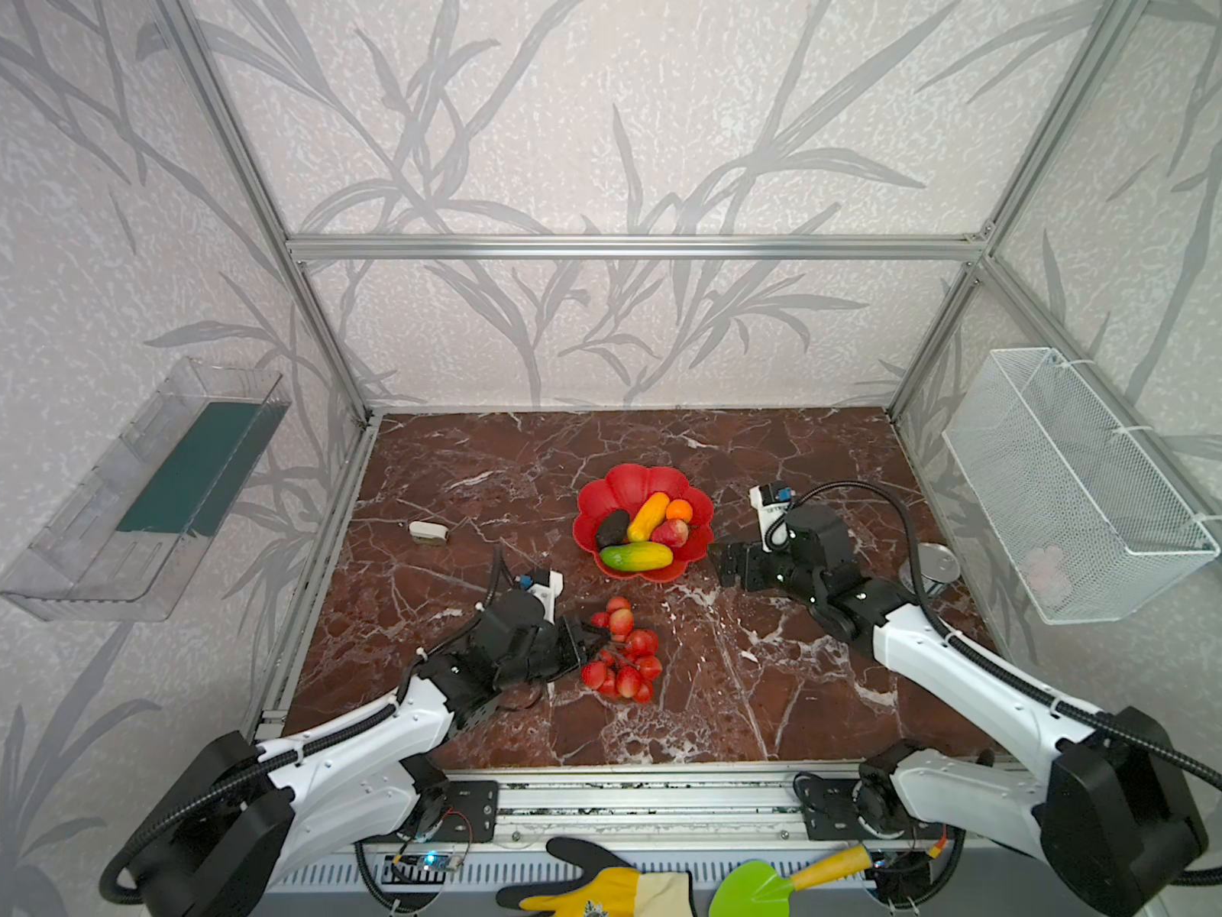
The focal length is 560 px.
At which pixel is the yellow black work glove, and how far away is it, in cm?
(606, 885), 68.2 cm
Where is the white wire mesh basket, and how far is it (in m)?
(1074, 533), 0.792 m
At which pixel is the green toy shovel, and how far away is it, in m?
(749, 889), 0.700 m
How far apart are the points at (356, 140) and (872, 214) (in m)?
0.84
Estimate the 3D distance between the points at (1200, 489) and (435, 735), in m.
0.89
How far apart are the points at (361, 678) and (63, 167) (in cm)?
73.2
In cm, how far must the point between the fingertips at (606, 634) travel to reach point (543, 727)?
16.8
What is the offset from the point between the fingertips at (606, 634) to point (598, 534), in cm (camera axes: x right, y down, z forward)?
-1.4, -12.3, 16.7
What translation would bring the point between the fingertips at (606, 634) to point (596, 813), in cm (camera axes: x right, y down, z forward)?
-1.5, 23.0, -4.7
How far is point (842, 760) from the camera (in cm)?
80.9
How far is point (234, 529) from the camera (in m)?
0.87
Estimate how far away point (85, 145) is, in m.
0.61
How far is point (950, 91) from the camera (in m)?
0.81
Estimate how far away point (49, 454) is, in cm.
57.8
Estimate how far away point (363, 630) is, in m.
0.93
